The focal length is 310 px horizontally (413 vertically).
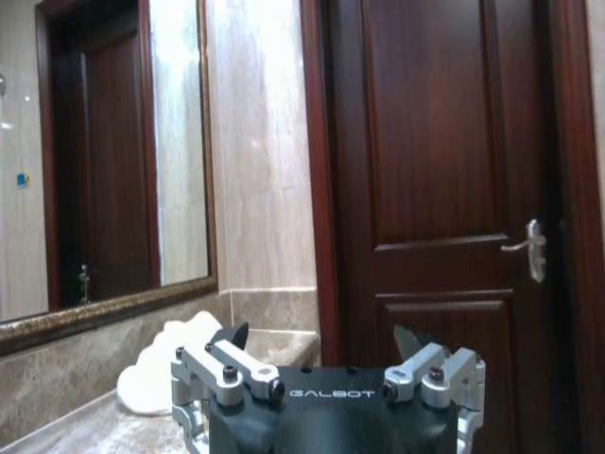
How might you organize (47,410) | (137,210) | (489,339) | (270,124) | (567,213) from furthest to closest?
(137,210) → (270,124) → (489,339) → (567,213) → (47,410)

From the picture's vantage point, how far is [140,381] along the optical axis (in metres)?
0.688

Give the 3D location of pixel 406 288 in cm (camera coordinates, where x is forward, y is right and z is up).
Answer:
(110.6, 35.6, -16.0)

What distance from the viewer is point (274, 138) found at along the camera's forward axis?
1.192 meters

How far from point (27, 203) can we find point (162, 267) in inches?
35.77

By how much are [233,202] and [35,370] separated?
73.7cm

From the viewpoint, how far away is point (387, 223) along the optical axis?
113.0cm

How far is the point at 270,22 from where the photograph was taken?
1.203 meters

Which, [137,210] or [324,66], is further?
[137,210]

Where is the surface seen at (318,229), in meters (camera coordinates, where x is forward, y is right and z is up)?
(1.094, 0.038, -0.003)

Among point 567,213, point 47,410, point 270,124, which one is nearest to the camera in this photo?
point 47,410

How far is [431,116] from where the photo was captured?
42.54 inches

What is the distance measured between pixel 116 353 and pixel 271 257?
1.825 ft

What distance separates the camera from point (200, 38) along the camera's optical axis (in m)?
1.181

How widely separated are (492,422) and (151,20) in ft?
5.898

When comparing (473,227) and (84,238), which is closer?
(473,227)

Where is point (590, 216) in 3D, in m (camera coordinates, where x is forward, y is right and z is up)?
(0.828, 0.758, 0.023)

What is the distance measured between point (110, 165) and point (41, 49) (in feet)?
1.840

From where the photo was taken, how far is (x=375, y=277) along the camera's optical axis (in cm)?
114.2

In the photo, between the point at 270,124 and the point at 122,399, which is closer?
the point at 122,399

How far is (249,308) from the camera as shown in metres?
1.192

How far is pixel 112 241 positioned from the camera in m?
1.553

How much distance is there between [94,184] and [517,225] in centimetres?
189.2
